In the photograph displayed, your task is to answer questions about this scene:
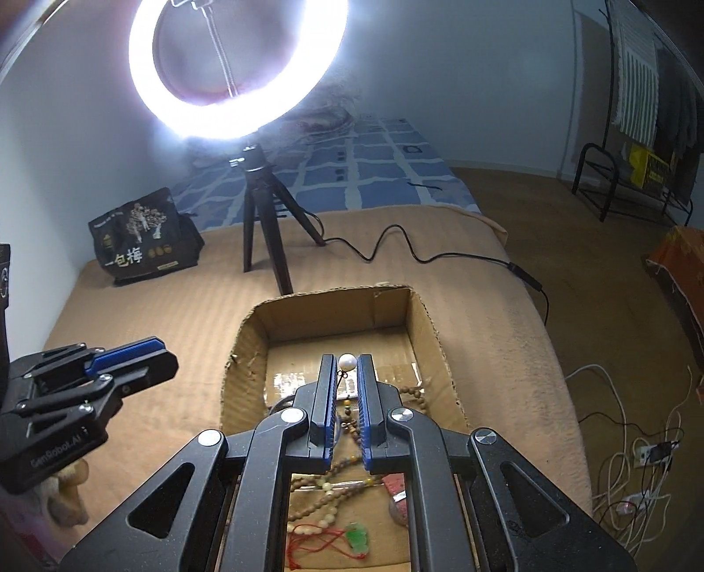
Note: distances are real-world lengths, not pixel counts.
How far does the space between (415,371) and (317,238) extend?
0.255 meters

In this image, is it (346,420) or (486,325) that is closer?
(346,420)

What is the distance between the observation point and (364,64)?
1037mm

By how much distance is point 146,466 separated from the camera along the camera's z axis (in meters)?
0.193

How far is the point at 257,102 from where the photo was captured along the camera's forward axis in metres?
0.206

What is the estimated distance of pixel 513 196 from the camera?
1158 millimetres

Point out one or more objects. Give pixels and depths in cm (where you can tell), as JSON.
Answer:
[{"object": "glowing white ring light", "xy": [238, 66]}, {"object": "black tripod", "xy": [264, 220], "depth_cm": 29.9}, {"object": "box", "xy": [423, 317], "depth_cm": 23.5}, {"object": "black printed bag", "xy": [141, 238], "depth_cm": 38.1}]

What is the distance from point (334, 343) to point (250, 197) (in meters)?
0.204

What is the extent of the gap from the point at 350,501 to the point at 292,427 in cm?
16.5

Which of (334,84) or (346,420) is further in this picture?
(334,84)

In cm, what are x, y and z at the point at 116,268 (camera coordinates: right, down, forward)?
(-45.9, -4.8, 39.4)

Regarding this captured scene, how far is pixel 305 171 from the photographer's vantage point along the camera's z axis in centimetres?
71.3

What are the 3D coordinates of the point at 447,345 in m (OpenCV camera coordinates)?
(0.109, 0.057, 0.277)

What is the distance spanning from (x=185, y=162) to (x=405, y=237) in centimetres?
104.1

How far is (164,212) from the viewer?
1.205 ft

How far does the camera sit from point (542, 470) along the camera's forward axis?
0.162 metres

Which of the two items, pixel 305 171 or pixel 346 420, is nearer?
pixel 346 420

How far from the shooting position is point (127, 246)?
381mm
